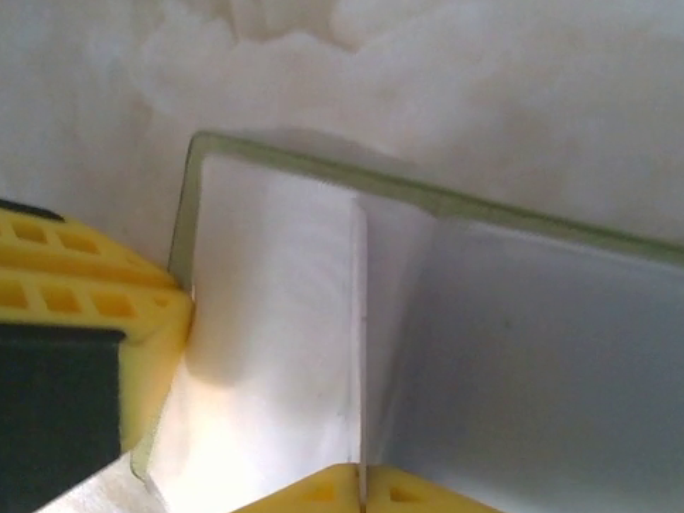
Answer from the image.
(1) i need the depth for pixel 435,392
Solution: 12.9 cm
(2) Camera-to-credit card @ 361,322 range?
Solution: 13.2 cm
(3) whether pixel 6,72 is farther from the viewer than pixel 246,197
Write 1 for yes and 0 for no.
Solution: 1
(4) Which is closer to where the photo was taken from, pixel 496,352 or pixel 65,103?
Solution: Pixel 496,352
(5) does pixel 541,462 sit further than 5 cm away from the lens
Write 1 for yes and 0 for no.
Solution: 1
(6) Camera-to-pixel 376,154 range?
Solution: 13.6 cm
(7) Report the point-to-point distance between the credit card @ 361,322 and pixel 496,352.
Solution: 3.2 cm
